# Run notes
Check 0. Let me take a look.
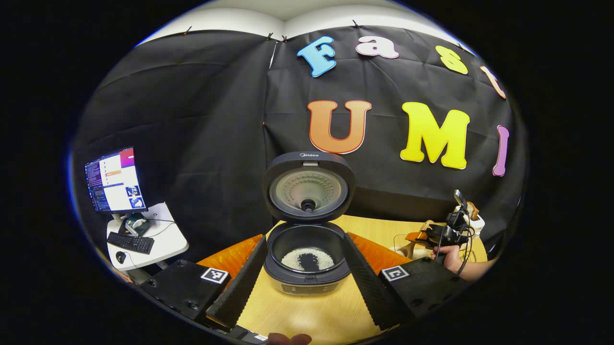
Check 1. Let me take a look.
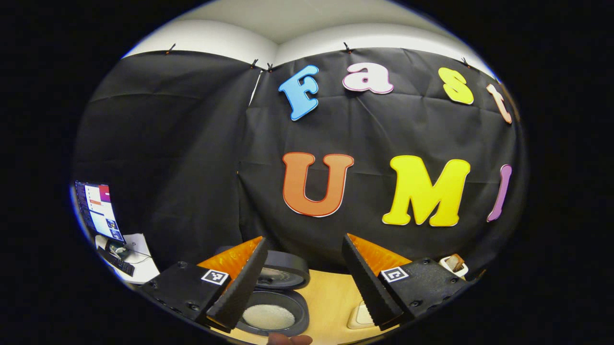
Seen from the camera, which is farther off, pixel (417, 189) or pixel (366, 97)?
Pixel (366, 97), I'd say.
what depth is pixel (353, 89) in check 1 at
I'd say 52.9 centimeters.
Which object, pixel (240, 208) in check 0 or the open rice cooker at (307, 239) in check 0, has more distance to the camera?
It's pixel (240, 208) in check 0.
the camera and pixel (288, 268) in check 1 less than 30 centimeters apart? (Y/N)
Y
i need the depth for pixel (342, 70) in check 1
The camera is 56.1 centimeters from pixel (342, 70) in check 1.
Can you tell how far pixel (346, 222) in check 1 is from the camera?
54.9 centimeters.
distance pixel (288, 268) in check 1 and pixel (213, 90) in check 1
roughly 94.4 centimeters
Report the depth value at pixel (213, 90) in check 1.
60.6 centimeters.
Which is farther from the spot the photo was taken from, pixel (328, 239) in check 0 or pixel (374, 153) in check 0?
My answer is pixel (374, 153) in check 0.
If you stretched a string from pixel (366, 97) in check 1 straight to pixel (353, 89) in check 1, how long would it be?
Around 7.5 centimeters.
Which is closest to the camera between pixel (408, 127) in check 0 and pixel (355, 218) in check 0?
Closer: pixel (408, 127) in check 0
